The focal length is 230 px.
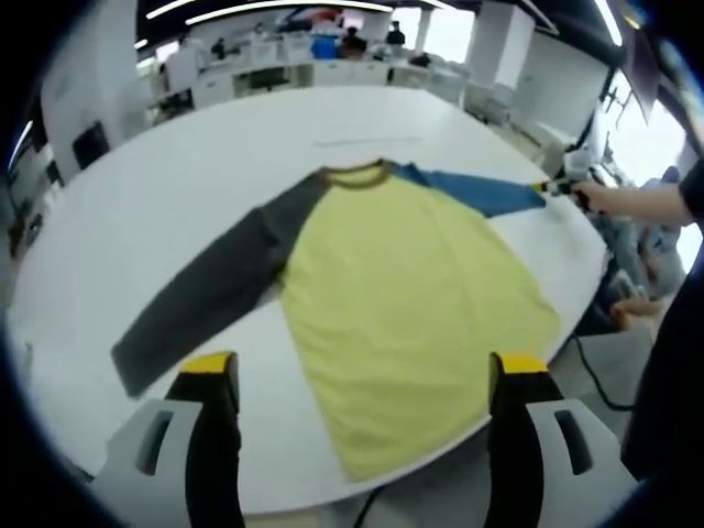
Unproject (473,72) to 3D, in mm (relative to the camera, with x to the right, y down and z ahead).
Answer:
(2083, -3452, 2946)

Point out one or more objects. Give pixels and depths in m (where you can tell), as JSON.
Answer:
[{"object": "white table", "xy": [165, 187]}, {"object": "shirt", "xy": [413, 304], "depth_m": 0.269}]

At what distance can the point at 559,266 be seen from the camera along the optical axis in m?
0.340

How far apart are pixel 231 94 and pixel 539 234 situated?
241.8cm

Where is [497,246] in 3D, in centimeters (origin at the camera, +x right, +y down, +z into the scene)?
(22.6, -1.7, 34.3)

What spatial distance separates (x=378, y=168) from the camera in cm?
42.6

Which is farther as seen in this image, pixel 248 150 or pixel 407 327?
pixel 248 150

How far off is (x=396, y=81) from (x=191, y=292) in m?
3.321

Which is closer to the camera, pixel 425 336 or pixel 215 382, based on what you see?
pixel 215 382

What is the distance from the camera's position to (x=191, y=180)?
36.9cm

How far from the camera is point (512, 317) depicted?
269 millimetres

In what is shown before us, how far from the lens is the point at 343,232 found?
0.321 m

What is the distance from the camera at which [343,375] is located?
0.695 ft

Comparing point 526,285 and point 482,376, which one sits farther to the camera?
point 526,285

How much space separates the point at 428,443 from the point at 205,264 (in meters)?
0.343

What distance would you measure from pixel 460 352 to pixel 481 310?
0.222 ft

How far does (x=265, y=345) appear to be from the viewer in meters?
0.221

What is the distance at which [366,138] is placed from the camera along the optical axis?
0.514m
